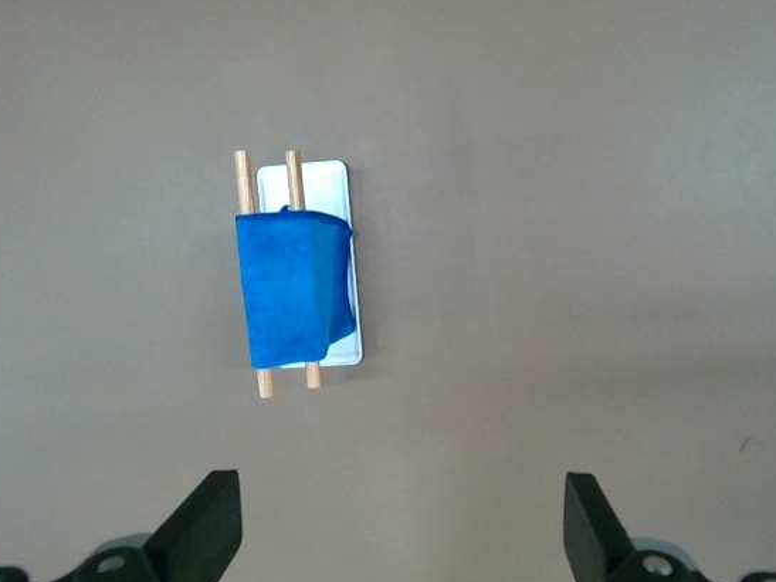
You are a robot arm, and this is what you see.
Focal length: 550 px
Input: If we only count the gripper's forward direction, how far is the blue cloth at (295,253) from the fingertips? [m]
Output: About 0.386 metres, forward only.
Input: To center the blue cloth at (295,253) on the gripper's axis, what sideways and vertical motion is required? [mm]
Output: It's 130 millimetres to the left and 73 millimetres up in the gripper's frame.
